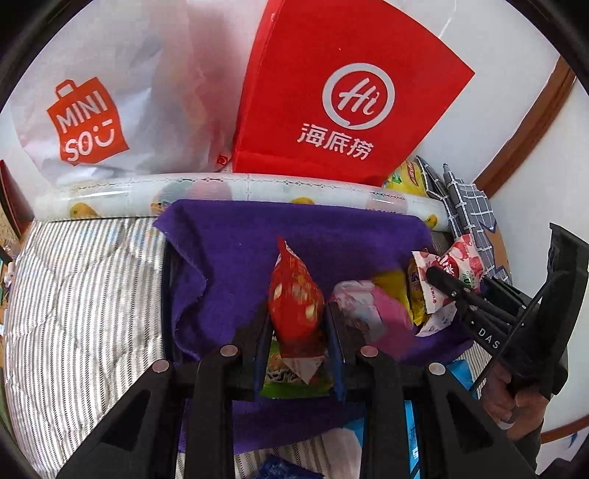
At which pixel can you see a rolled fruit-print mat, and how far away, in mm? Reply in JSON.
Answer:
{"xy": [221, 188], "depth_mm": 203}

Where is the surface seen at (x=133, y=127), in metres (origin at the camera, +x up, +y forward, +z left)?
(0.108, 0.138, 0.146)

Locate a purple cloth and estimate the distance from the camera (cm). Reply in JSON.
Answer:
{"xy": [228, 258], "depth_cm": 20.9}

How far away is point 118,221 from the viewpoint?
7.44 inches

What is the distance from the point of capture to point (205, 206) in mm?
198

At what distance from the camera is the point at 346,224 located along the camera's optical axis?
0.894ft

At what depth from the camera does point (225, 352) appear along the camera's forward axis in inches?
2.89

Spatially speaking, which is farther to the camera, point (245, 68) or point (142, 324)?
point (245, 68)

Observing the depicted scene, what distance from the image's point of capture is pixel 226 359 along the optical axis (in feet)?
0.23

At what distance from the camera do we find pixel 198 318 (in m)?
0.17

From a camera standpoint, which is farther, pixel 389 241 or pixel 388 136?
pixel 389 241

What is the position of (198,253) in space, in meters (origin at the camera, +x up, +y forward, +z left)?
(-0.003, 0.191, 0.091)

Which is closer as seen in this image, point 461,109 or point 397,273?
point 397,273

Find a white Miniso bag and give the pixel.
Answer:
(92, 122)

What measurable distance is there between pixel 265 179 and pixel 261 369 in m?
0.19

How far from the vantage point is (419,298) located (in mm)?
239

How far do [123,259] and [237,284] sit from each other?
0.397 feet

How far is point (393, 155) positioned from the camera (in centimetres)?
27.2

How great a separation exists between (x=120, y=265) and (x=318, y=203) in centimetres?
22.0

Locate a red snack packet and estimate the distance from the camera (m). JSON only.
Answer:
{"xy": [295, 295], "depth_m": 0.102}

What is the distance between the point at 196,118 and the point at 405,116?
0.782 ft

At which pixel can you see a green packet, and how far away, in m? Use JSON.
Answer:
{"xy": [291, 383], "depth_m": 0.144}
